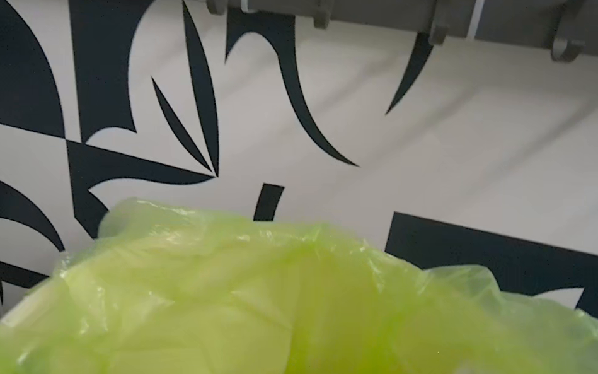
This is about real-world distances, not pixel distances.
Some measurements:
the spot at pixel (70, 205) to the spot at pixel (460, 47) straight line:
39.3 cm
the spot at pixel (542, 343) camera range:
18.8 cm
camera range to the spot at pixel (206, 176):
39.5 cm
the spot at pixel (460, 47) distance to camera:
32.5 cm
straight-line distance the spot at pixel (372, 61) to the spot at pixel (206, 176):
17.3 cm
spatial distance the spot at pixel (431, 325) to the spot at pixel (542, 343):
6.0 cm
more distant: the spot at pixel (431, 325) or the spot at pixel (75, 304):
The spot at pixel (431, 325)
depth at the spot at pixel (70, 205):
43.6 cm
